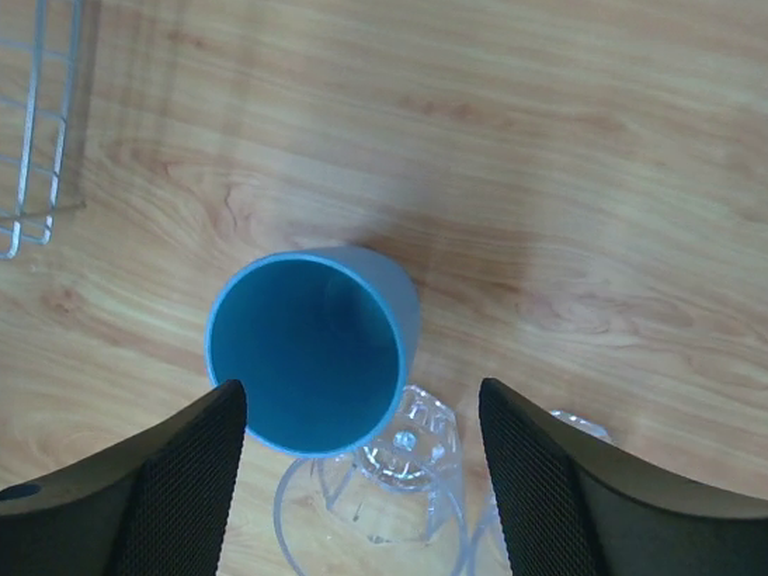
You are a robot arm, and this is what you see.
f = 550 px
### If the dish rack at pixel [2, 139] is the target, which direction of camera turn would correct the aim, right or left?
left

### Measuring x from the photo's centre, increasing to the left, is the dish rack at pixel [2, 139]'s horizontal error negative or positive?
positive

